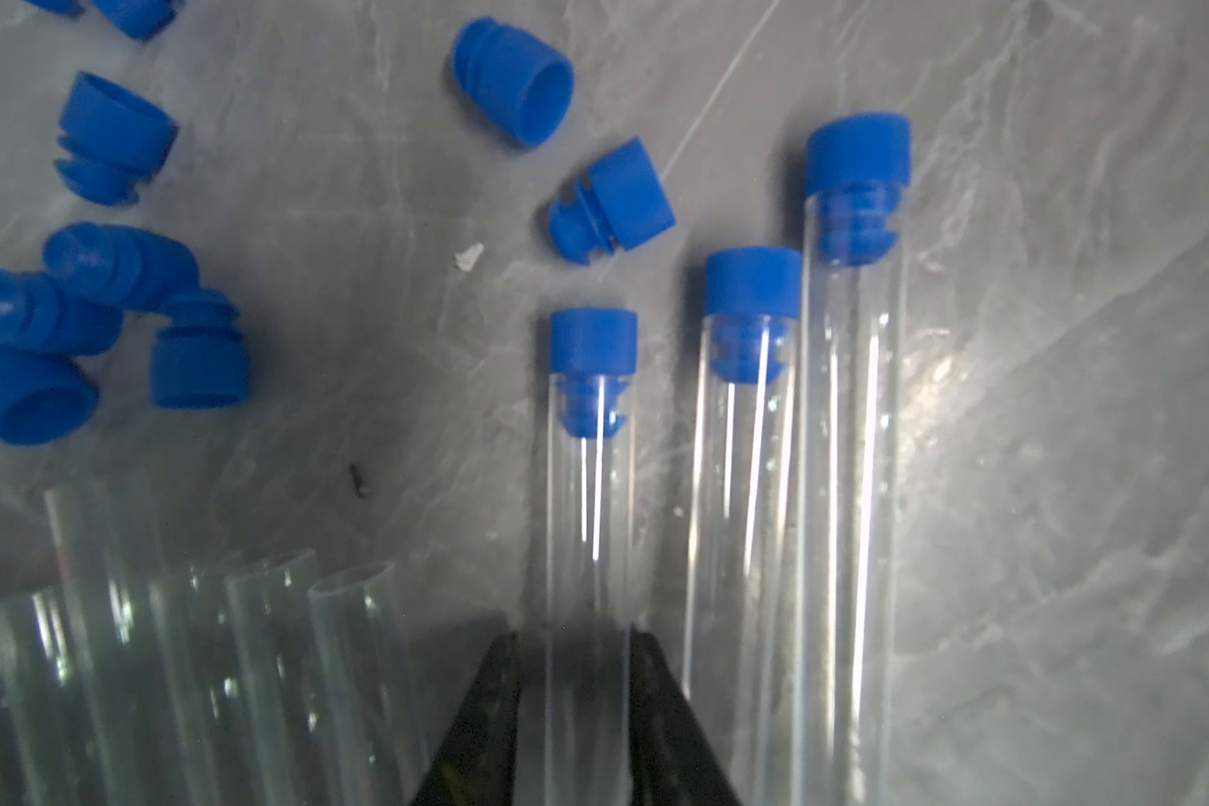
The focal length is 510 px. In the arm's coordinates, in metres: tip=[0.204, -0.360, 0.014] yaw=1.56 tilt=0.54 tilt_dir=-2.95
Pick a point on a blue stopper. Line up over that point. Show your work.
Blue stopper: at (592, 342)
Going straight down, the gripper lands at: (585, 654)
Error right in the picture ≈ 0.003 m
Error up in the picture ≈ 0.055 m
Picture right, in the arm's axes = (cos(yaw), sin(yaw)) = (cos(1.56), sin(1.56)) = (0.011, 1.000)
Picture up, in the arm's axes = (-sin(yaw), cos(yaw)) = (-1.000, 0.011)
Move = error right × picture right + error up × picture up = 0.003 × (0.011, 1.000) + 0.055 × (-1.000, 0.011) = (-0.055, 0.004) m
Target = tip + move = (0.204, -0.360) + (-0.055, 0.004) = (0.149, -0.356) m
Length of the move = √((-0.055)² + 0.004²) = 0.055 m
Lined up to begin with (within 0.02 m)? 0.055 ≥ 0.02, so no
